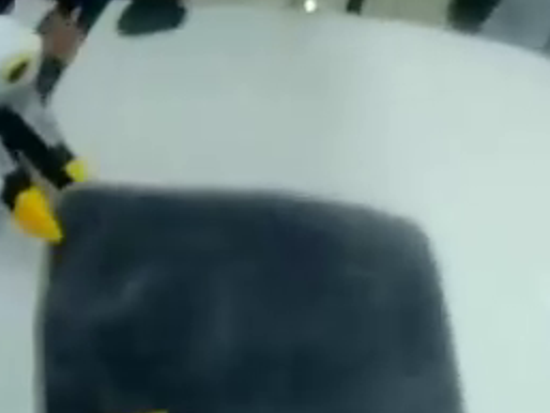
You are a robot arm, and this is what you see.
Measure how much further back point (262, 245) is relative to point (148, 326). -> 0.051 meters
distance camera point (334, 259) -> 0.374 meters
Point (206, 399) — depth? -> 0.299 meters
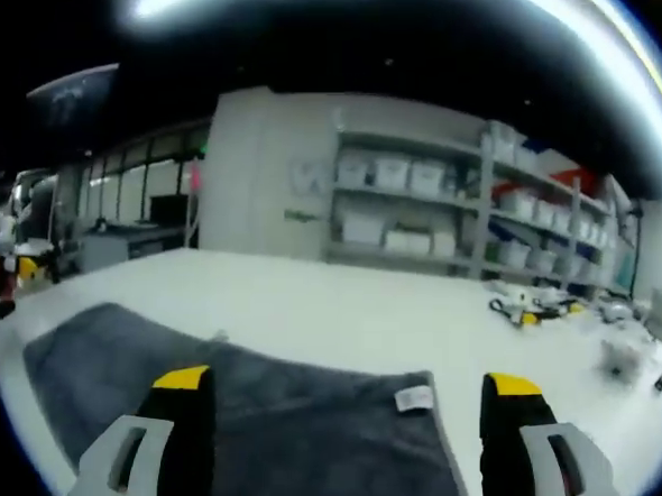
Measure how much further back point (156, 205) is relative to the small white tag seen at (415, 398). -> 2.949 meters
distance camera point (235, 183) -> 2.727 meters
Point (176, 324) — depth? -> 0.379 meters
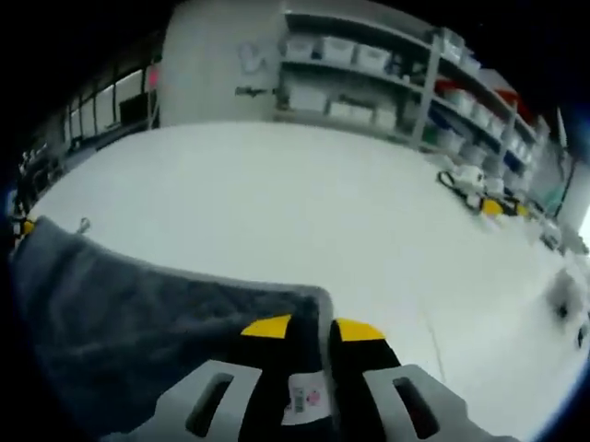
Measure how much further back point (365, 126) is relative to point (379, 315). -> 1.626 meters
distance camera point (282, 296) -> 0.124 meters
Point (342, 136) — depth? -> 0.658 meters
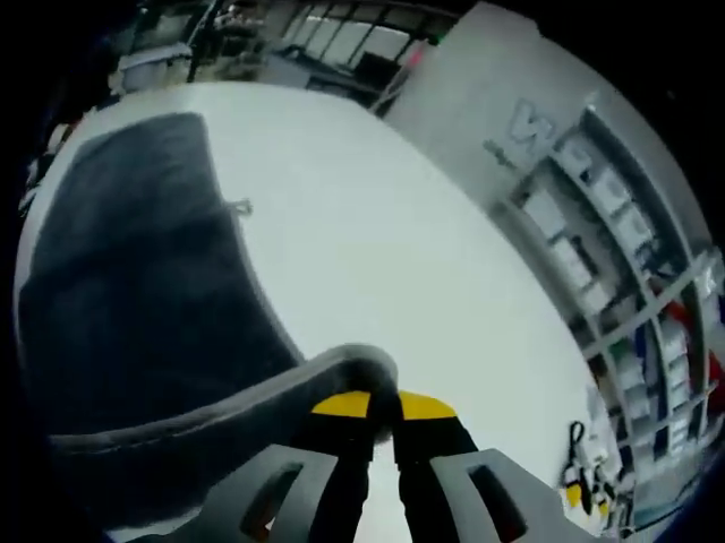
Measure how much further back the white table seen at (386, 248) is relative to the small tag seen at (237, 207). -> 0.102 meters
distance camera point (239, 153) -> 0.312 meters
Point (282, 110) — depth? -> 0.501 meters
